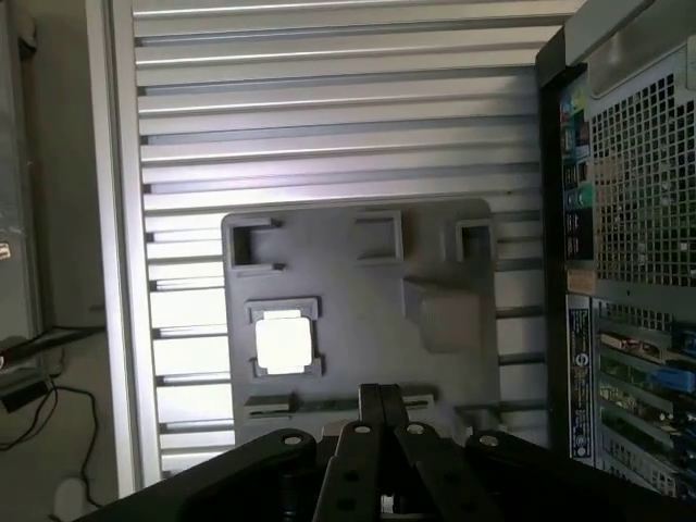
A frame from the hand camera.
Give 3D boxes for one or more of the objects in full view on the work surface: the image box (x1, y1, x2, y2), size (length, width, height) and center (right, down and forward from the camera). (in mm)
gray plastic tray: [222, 199, 500, 443], [214, 177, 145], [11, 46, 277] mm

